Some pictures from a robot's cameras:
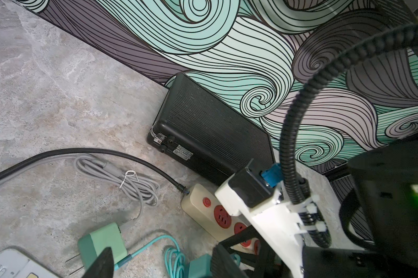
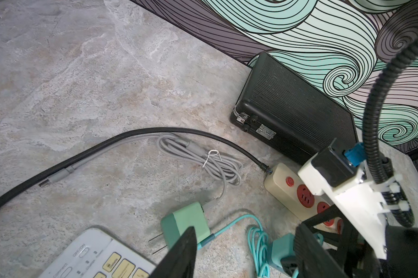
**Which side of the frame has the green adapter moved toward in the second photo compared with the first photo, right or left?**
right

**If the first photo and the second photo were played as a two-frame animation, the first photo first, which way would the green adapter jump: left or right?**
right

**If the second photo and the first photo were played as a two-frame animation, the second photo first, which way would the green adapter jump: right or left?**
left

